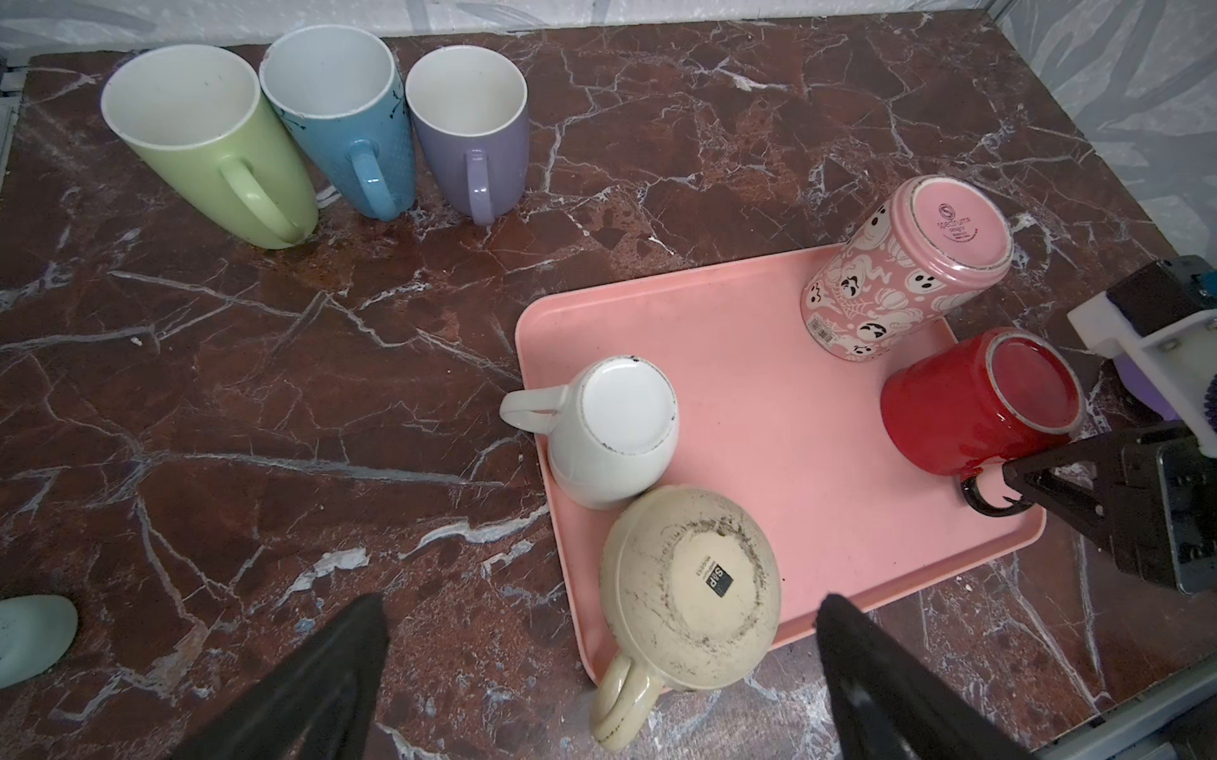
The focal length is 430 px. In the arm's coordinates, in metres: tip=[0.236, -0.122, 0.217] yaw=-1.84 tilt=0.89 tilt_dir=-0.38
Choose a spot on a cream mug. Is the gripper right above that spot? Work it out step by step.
Cream mug: at (691, 586)
Where the gripper would land: (564, 591)
Offset right in the picture ≈ 0.058 m
Offset up in the picture ≈ 0.004 m
Picture right, in the arm's axes = (cos(yaw), sin(yaw)) = (cos(-1.84), sin(-1.84)) = (-0.266, -0.964)
Picture up, in the arm's axes = (-sin(yaw), cos(yaw)) = (0.964, -0.266)
Move = offset right × picture right + offset up × picture up = 0.058 × (-0.266, -0.964) + 0.004 × (0.964, -0.266) = (-0.012, -0.057) m
New position = tip + move = (0.236, -0.122) + (-0.012, -0.057) = (0.224, -0.179) m
Distance to move = √((-0.012)² + (-0.057)²) = 0.058 m
Lined up (within 0.02 m)? 0.058 ≥ 0.02, so no
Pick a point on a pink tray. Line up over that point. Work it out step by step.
Pink tray: at (757, 368)
Where the gripper would land: (564, 591)
Offset right in the picture ≈ 0.156 m
Offset up in the picture ≈ 0.158 m
Picture right, in the arm's axes = (cos(yaw), sin(yaw)) = (cos(-1.84), sin(-1.84)) = (-0.266, -0.964)
Picture up, in the arm's axes = (-sin(yaw), cos(yaw)) = (0.964, -0.266)
Move = offset right × picture right + offset up × picture up = 0.156 × (-0.266, -0.964) + 0.158 × (0.964, -0.266) = (0.111, -0.192) m
New position = tip + move = (0.236, -0.122) + (0.111, -0.192) = (0.347, -0.314) m
Distance to move = √(0.111² + (-0.192)²) = 0.222 m
Lined up to begin with (within 0.02 m)? 0.222 ≥ 0.02, so no
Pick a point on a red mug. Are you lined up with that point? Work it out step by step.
Red mug: at (975, 408)
Where the gripper would land: (564, 591)
Offset right in the picture ≈ 0.266 m
Offset up in the picture ≈ 0.103 m
Picture right, in the arm's axes = (cos(yaw), sin(yaw)) = (cos(-1.84), sin(-1.84)) = (-0.266, -0.964)
Picture up, in the arm's axes = (-sin(yaw), cos(yaw)) = (0.964, -0.266)
Move = offset right × picture right + offset up × picture up = 0.266 × (-0.266, -0.964) + 0.103 × (0.964, -0.266) = (0.029, -0.284) m
New position = tip + move = (0.236, -0.122) + (0.029, -0.284) = (0.265, -0.406) m
Distance to move = √(0.029² + (-0.284)²) = 0.285 m
Lined up (within 0.02 m)? 0.285 ≥ 0.02, so no
